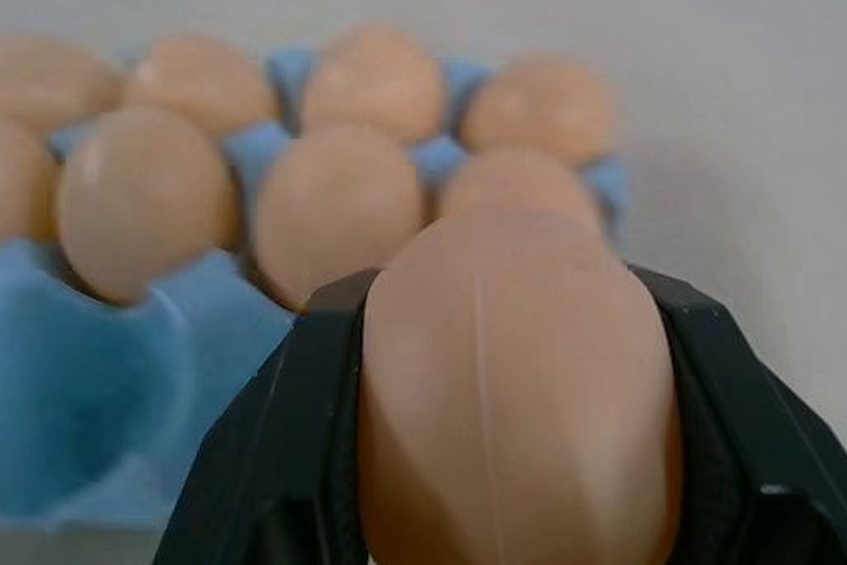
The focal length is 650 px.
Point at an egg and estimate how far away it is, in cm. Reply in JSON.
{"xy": [511, 412], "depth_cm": 6.3}
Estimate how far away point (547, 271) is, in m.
0.07
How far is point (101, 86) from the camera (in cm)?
17.8
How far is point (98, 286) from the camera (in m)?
0.12
